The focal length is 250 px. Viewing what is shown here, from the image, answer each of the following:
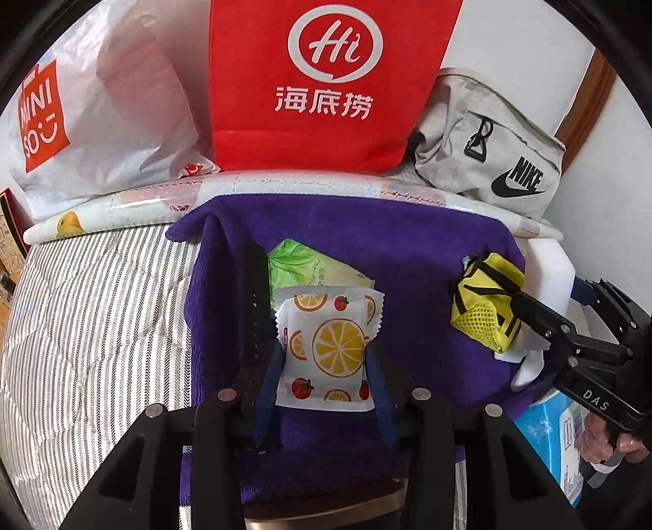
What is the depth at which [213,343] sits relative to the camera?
129 millimetres

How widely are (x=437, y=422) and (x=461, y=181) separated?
1.016ft

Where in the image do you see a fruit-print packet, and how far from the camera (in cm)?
(328,347), 11.6 cm

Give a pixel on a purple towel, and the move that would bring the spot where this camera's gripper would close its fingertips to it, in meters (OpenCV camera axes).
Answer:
(408,253), offset (0.083, -0.064, 0.100)

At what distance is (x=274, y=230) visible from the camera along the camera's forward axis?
0.20m

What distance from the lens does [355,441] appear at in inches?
5.47

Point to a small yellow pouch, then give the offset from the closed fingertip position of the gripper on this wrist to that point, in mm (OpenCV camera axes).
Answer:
[485,302], offset (134, -19, 43)

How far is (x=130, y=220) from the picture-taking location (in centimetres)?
17.6

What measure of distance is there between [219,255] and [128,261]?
10.5cm

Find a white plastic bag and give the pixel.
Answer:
(94,122)

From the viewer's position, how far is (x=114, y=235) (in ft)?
0.61

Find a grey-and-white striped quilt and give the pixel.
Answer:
(102,310)

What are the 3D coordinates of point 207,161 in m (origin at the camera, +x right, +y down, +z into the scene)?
(-0.131, -0.139, 0.239)

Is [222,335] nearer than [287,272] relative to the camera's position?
Yes

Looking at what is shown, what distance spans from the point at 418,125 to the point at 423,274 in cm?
19.7

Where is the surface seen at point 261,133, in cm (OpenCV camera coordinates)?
(-6.3, -15.5, 22.1)

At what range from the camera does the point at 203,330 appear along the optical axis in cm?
12.9

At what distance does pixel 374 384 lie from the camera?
0.09 meters

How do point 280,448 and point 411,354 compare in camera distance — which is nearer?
point 280,448

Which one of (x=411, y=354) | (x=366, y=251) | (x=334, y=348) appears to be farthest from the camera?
(x=366, y=251)

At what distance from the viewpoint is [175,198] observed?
17.9 cm

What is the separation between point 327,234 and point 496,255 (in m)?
0.18
